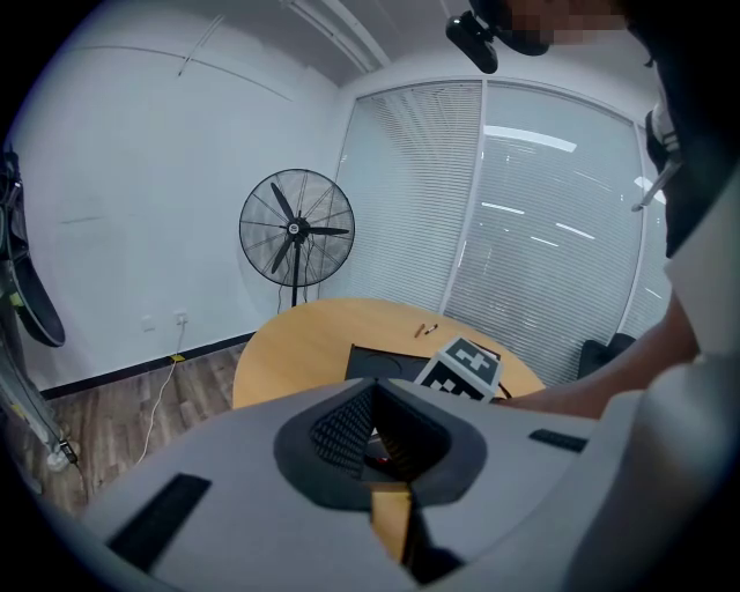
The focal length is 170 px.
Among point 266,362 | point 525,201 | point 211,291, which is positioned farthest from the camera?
point 211,291

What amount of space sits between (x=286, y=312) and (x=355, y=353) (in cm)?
37.5

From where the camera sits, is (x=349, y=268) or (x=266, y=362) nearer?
(x=266, y=362)

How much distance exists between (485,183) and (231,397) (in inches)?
79.27

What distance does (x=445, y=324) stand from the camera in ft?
2.711

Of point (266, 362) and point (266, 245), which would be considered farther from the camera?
point (266, 245)

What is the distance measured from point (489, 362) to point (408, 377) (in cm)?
19.9

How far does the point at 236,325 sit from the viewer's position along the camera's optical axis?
4.099 feet

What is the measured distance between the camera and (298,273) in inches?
47.69

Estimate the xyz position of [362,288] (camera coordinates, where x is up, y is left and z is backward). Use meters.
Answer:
(0.052, 0.078, -1.331)

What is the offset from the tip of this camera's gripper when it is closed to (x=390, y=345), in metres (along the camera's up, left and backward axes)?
(-0.109, -0.049, -0.444)

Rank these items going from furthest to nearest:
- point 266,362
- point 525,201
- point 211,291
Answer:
1. point 211,291
2. point 525,201
3. point 266,362

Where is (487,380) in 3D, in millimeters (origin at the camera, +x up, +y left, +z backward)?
(-75, -99, -127)

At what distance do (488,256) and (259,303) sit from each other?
5.605ft

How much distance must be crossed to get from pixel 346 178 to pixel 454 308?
1284mm

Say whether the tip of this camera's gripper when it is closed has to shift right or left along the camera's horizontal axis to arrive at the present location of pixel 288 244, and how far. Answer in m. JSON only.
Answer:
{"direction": "left", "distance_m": 0.556}

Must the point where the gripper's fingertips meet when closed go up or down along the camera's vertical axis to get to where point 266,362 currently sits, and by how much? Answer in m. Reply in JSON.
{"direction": "down", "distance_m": 0.102}

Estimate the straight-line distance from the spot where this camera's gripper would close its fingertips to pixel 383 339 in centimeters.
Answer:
48.3

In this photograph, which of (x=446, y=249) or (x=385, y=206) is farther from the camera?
(x=385, y=206)

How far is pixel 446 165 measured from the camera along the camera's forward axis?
0.878 metres

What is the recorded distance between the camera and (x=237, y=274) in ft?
3.728

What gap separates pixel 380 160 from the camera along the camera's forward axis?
1.091m

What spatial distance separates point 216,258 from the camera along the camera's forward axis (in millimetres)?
976

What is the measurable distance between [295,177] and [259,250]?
0.521 meters

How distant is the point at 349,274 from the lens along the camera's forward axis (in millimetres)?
1381

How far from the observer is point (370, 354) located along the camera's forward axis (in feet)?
1.192

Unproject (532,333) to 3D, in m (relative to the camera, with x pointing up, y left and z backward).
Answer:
(-0.213, -0.883, -0.757)
